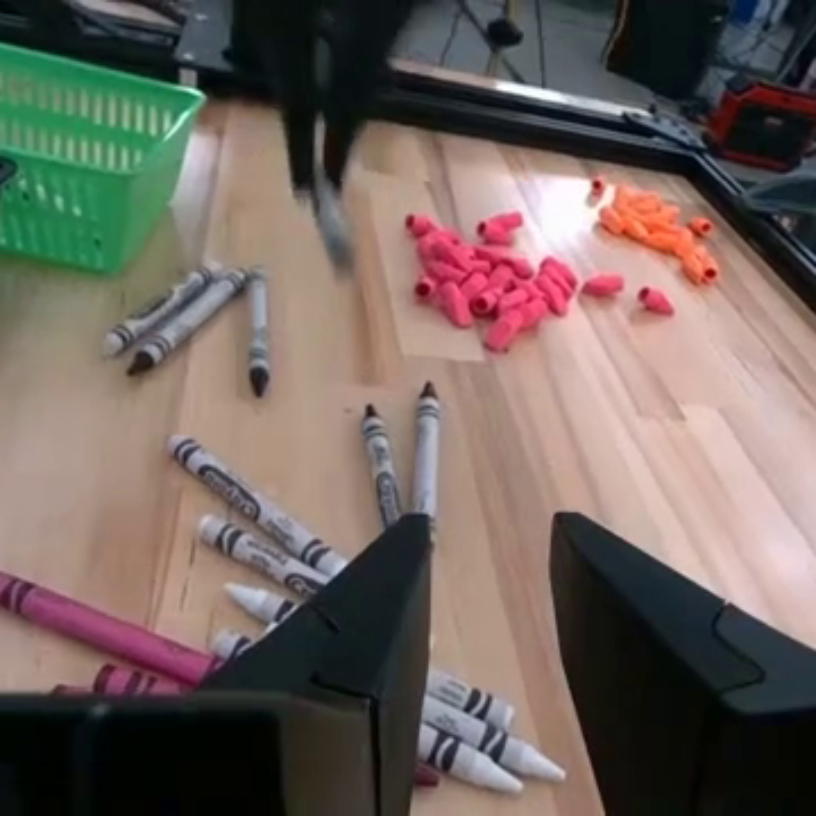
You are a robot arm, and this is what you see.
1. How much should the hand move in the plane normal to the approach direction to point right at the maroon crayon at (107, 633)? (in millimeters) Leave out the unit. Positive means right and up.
(-97, -70)
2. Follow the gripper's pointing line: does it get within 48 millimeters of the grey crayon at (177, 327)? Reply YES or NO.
NO
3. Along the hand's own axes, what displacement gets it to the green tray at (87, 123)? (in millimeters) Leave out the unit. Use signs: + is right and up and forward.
(-191, 62, 317)
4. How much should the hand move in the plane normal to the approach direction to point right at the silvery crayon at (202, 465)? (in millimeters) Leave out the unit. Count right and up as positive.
(-88, -50)
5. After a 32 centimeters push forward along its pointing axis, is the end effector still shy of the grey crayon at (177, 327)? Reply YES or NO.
NO
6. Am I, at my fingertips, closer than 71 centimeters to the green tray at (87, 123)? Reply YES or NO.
YES
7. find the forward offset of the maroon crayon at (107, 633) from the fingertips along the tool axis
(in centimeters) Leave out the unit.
7
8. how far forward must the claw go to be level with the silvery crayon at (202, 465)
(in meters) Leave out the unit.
0.13
